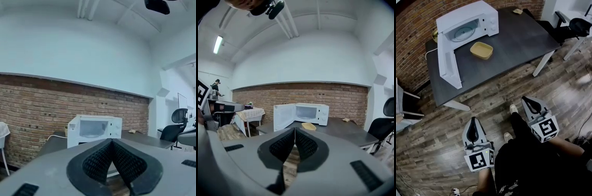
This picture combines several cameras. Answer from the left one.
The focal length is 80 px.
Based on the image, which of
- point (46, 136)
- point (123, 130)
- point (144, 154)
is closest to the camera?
point (144, 154)

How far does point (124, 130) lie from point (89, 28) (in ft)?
6.29

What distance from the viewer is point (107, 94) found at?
125.1 centimetres

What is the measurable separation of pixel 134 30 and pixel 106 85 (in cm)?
178.4

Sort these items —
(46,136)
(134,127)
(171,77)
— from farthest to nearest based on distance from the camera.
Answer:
(171,77) > (134,127) > (46,136)

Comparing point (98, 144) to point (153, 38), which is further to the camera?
point (153, 38)

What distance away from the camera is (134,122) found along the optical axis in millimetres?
1345

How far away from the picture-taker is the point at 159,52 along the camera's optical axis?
1.41m

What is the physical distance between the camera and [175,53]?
1049 millimetres

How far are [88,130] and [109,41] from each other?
4.817ft

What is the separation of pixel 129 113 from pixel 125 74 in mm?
695

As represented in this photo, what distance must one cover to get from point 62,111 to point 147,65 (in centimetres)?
191.9

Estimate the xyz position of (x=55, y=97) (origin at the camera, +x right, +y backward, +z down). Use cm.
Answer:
(-56.1, -101.5, -0.5)

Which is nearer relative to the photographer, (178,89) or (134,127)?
(134,127)

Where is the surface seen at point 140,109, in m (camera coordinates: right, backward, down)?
(0.853, -1.436, 0.238)

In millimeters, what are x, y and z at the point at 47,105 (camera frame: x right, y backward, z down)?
(-662, -969, 88)

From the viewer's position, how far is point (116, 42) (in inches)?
51.35

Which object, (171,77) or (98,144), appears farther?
(171,77)

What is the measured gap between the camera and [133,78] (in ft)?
4.30

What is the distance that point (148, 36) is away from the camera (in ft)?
5.21

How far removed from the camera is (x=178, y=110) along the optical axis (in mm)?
624

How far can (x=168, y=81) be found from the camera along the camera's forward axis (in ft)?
4.61

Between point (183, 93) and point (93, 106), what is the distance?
12.331 feet
